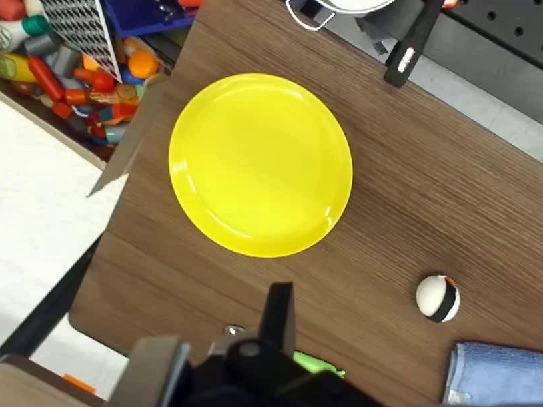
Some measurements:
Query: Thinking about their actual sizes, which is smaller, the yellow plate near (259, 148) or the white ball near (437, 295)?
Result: white ball
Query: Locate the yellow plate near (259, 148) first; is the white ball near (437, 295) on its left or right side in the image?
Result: right
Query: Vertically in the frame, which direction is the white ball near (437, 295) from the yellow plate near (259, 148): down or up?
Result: down
